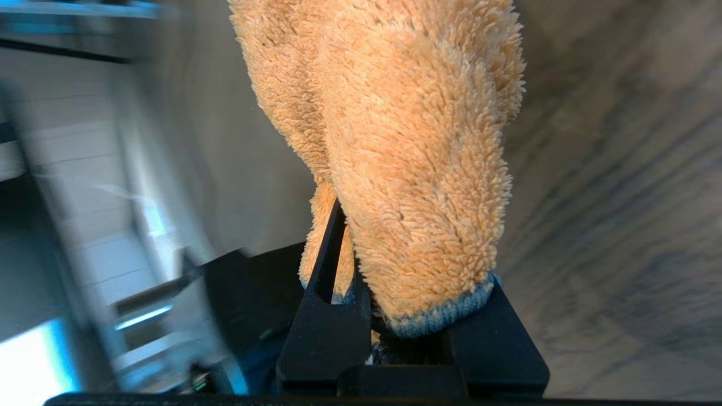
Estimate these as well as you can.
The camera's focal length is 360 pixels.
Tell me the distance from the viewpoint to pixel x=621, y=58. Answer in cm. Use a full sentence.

The camera sees pixel x=621, y=58 at a depth of 20.6 centimeters.

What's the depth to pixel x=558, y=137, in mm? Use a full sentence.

The depth of pixel x=558, y=137 is 247 millimeters.

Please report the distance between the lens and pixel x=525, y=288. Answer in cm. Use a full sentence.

The distance from the camera to pixel x=525, y=288 is 30.6 centimeters.

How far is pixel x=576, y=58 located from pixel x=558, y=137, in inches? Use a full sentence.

The Euclidean distance from pixel x=576, y=58 to pixel x=558, y=137 measures 2.0 inches.

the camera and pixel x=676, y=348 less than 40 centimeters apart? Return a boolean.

true

